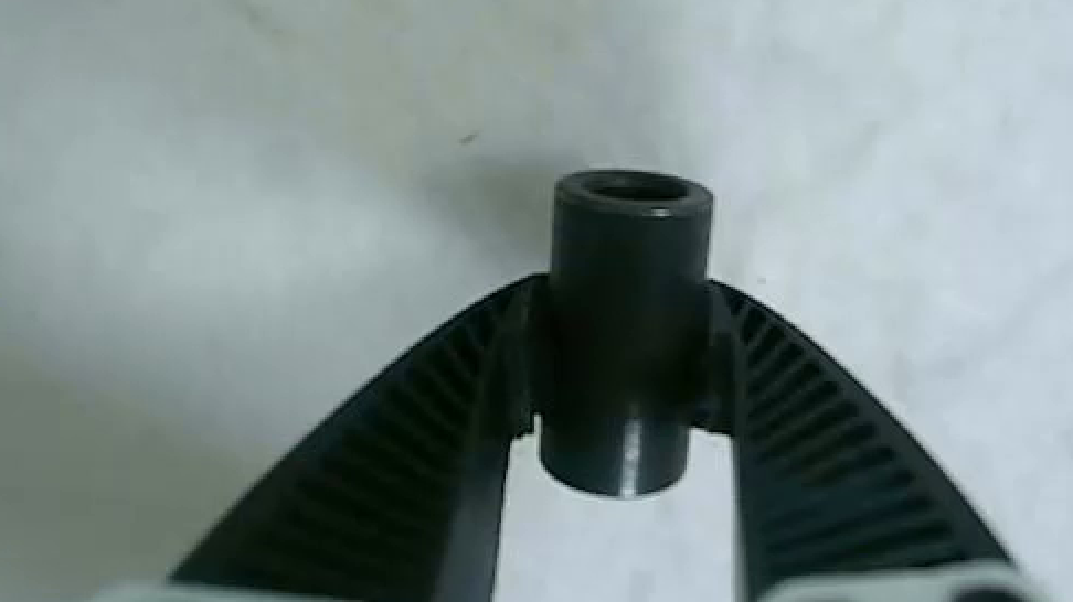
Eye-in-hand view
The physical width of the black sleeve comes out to 2.2 centimetres.
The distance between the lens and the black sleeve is 11.7 centimetres.
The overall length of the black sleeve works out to 4.1 centimetres.
